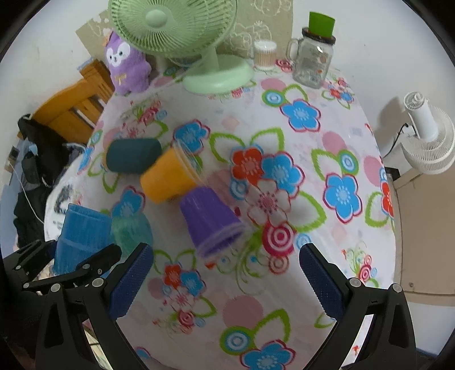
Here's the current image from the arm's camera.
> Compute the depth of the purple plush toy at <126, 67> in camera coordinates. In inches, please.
12 inches
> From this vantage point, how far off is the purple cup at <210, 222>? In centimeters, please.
19 centimeters
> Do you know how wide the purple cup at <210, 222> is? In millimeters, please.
57 millimeters
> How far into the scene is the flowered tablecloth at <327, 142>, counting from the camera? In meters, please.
0.27 meters
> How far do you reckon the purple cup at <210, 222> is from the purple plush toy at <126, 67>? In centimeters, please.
45 centimeters
